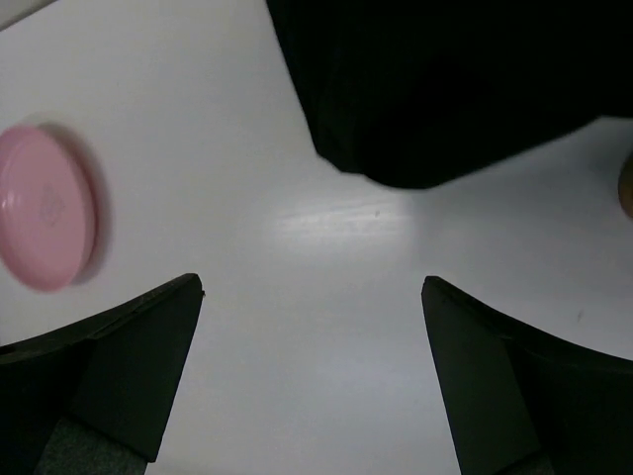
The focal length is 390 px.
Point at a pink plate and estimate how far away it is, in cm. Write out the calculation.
Position in the image: (45, 209)
Edges: (48, 134), (48, 291)
Span in pixels = 291 - 134 = 157 px
Actual span ≈ 19.1 cm
Distance = focal length × actual span / span in pixels = 390 × 19.1 / 157 = 47.4 cm
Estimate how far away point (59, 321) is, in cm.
50.5
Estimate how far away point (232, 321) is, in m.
0.381
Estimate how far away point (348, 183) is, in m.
0.314
